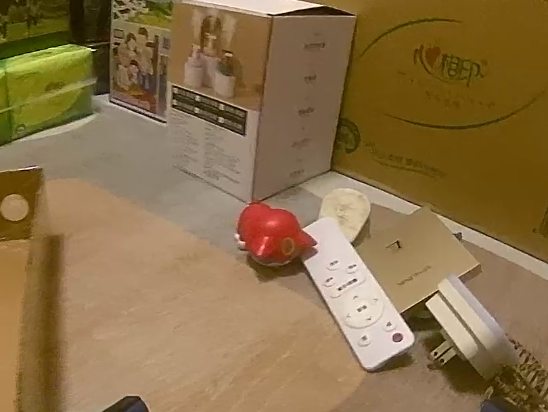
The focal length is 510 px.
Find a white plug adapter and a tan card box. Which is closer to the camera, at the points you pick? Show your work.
White plug adapter: at (473, 333), depth ≈ 29.4 cm
Tan card box: at (415, 258), depth ≈ 37.1 cm
Compare the depths: 29.4 < 37.1
Answer: white plug adapter
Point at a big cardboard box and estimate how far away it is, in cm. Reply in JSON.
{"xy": [499, 52], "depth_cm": 40.3}
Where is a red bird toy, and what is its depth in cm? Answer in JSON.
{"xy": [270, 240], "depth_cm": 37.2}
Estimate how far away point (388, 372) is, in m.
0.324
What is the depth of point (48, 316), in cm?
31.0
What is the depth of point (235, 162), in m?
0.461
